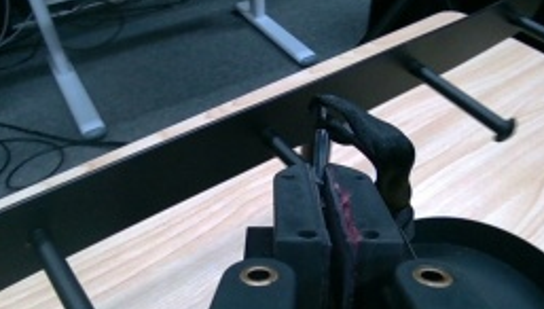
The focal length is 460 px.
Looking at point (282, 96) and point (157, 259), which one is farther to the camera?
point (157, 259)

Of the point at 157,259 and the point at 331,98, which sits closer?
the point at 331,98

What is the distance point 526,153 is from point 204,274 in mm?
287

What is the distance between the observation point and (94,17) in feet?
6.093

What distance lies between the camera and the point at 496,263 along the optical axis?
309mm

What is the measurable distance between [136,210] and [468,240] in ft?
0.851

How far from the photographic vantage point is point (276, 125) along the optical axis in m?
0.122

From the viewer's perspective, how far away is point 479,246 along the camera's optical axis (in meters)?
0.312

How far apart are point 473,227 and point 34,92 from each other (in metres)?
1.543

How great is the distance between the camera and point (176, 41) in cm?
172.9

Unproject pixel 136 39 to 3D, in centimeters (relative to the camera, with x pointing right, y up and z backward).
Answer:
(-50.5, 42.9, -173.8)

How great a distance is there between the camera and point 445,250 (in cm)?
31.6

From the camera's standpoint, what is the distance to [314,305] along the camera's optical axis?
0.260ft

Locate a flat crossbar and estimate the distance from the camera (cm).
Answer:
(174, 183), 12.4 cm

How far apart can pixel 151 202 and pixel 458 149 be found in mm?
334

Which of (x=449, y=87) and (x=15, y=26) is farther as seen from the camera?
(x=15, y=26)

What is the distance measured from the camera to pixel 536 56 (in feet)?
1.620

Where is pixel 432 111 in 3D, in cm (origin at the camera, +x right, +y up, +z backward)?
(15.0, 4.0, -43.1)
